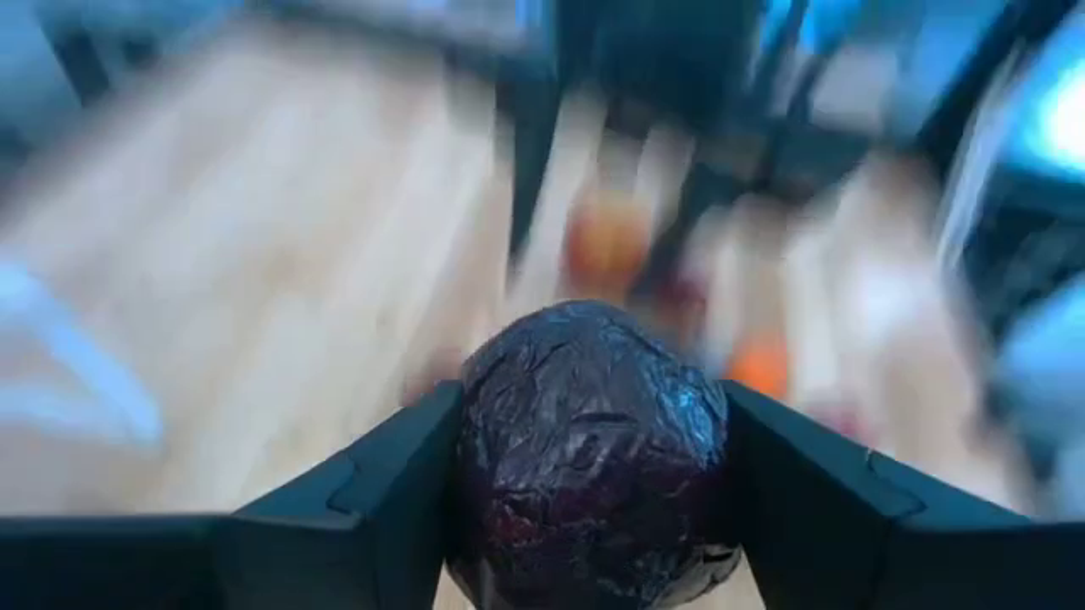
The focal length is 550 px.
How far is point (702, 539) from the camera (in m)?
0.082
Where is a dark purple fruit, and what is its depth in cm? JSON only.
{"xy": [592, 449], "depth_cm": 7.9}
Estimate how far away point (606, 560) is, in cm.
7.8
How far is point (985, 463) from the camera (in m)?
0.366
